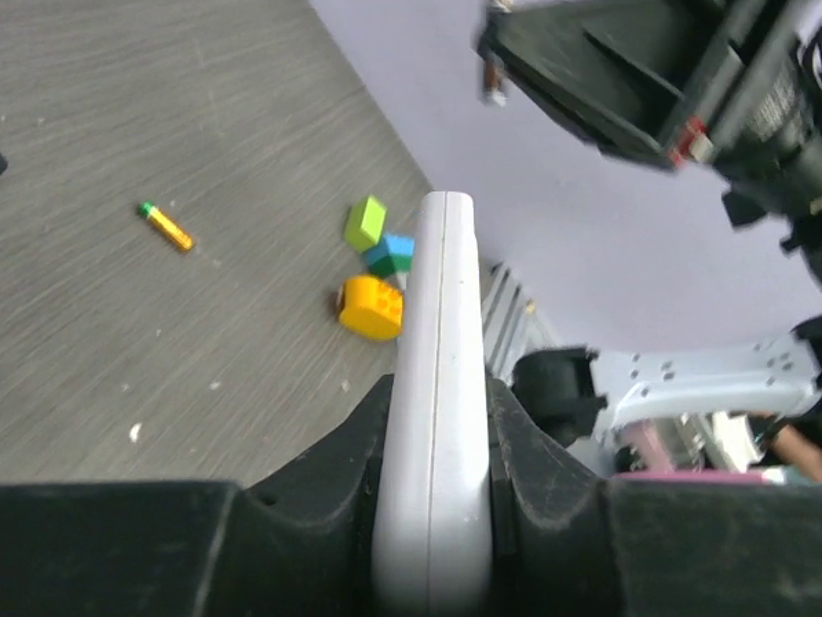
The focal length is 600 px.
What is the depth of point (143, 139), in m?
0.428
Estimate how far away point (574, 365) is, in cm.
53.6
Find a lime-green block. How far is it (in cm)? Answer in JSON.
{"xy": [368, 212], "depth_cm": 58.6}
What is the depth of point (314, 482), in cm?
8.0
